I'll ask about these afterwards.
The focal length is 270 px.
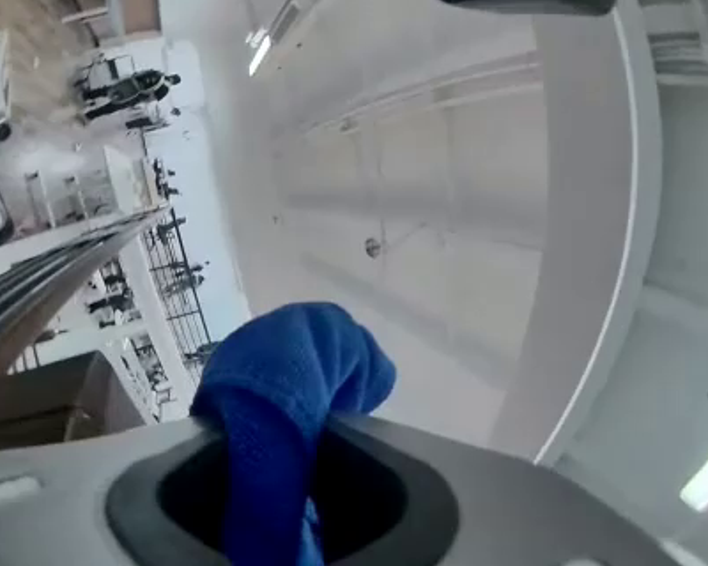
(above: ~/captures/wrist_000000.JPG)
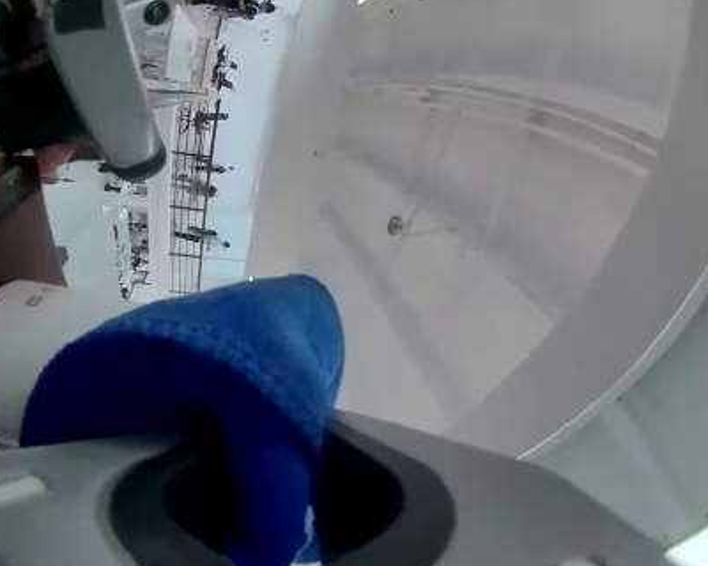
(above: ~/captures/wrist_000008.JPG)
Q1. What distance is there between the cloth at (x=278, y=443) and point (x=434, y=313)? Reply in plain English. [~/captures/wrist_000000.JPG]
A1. Estimated: 3.19 m.

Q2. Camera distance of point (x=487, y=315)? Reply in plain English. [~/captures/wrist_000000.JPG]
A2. About 2.60 m.

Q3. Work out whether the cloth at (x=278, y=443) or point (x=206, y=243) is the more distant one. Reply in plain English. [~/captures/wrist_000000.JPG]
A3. It would be point (x=206, y=243).

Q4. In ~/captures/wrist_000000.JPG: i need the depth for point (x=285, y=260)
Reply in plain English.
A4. I'd say 5.28 m.

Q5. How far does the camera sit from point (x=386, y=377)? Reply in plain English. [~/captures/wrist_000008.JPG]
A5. Roughly 3.34 m from the viewpoint.

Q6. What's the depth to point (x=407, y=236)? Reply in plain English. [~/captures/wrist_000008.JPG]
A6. Its depth is about 3.28 m.

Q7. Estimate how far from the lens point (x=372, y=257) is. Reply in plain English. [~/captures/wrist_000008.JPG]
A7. Around 3.75 m.

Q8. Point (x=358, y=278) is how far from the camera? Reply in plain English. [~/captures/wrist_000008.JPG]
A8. The camera is 3.94 m from point (x=358, y=278).

